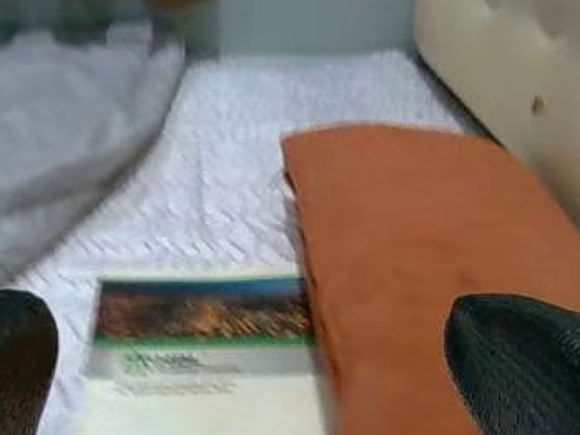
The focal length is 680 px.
**Which is the closer of the two, the book at column 203, row 417 or the surface at column 152, row 241?**
The book at column 203, row 417 is nearer the lens.

**Quick one: the surface at column 527, row 233 nearer the lens than the surface at column 474, row 339? Answer yes or no.**
No

**is the surface at column 103, row 367 nearer to camera compared to the surface at column 226, row 136
Answer yes or no.**
Yes

**Please tell me the depth of the surface at column 494, row 263 as seen from the camera. Report lengths in centimeters.**
I'd estimate 43.3 cm.

**Could you tell me how far apart the surface at column 527, row 233 and the book at column 203, row 417 really are (centimeters)?**
I get 25.2 cm.

